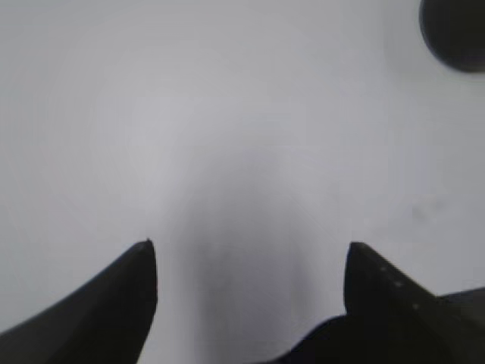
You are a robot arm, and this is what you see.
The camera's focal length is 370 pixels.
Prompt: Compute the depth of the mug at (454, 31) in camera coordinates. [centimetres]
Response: 29.5 centimetres

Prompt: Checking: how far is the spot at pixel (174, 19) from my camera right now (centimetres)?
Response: 30.0 centimetres

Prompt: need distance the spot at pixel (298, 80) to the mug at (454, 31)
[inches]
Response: 5.0 inches

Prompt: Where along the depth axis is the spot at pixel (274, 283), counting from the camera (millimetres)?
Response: 300 millimetres

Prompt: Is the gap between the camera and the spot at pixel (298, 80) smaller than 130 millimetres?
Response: No

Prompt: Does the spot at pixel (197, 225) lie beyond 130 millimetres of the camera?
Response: Yes

